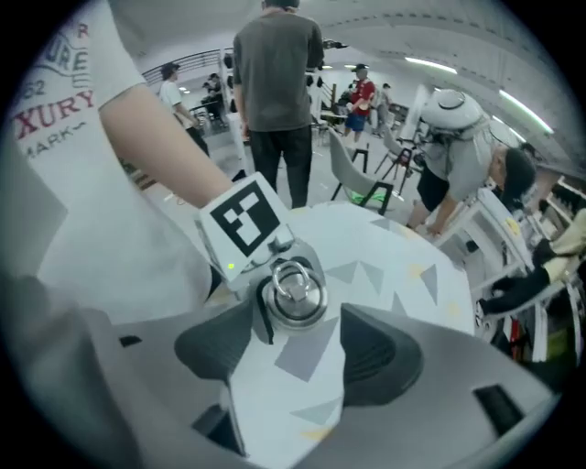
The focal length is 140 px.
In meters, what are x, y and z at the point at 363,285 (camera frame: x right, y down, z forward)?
(0.129, 0.096, 0.241)

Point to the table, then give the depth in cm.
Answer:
[393, 267], 26.0 cm

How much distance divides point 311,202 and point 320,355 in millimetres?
1413

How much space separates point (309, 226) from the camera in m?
0.327

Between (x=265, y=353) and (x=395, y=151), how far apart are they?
1.990 metres

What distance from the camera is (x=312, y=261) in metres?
0.201

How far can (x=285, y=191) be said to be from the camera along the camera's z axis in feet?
5.091

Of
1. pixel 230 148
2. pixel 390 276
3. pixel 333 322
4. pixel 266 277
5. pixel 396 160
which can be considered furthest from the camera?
pixel 230 148

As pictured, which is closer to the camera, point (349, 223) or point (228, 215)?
point (228, 215)

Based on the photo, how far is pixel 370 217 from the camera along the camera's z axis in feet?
1.128

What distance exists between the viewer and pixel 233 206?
0.104 metres

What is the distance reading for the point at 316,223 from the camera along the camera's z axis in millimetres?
332

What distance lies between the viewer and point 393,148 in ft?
4.083

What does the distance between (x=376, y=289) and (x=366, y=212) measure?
213mm

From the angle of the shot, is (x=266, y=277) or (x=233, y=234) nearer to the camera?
(x=233, y=234)

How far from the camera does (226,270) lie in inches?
4.17

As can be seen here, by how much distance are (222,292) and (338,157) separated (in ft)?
2.656

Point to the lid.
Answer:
(294, 294)

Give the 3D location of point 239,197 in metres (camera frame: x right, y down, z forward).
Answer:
(-0.047, -0.032, 0.107)
